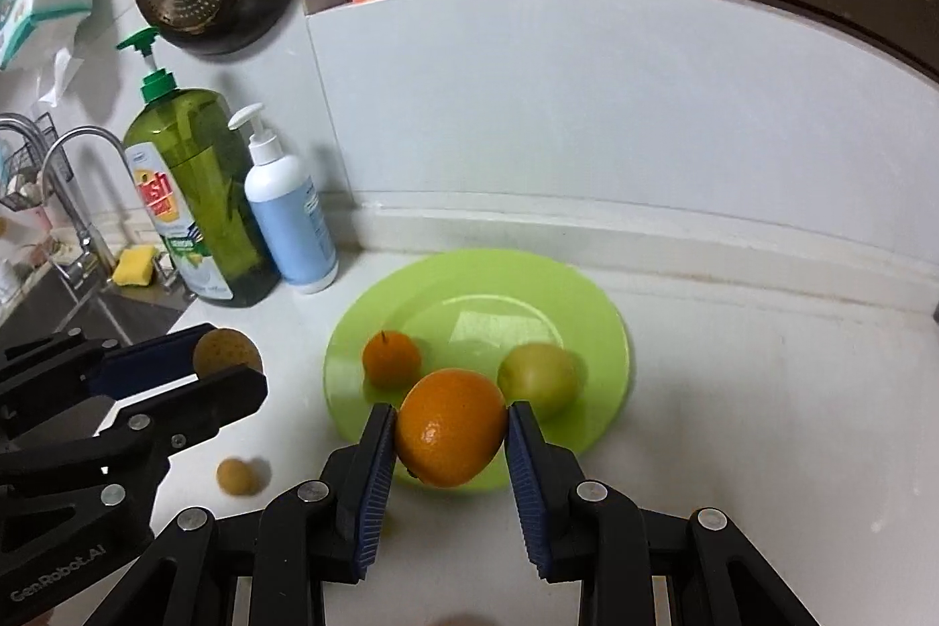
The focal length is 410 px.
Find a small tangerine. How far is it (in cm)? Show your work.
Position in the image: (390, 357)
Opposite edges: (392, 331), (392, 394)
Size in the image = 394 - 331 = 63 px
True size ≈ 4.4 cm
Distance = focal length * true size / size in the image = 410 * 4.4 / 63 = 28.6 cm
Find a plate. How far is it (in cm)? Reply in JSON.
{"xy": [599, 324], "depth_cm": 29.3}
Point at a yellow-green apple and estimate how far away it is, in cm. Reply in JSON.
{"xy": [538, 372], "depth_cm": 23.4}
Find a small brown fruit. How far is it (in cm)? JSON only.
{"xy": [237, 475], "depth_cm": 23.1}
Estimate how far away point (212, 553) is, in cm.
5.9
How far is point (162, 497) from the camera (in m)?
0.237
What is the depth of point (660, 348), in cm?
28.9
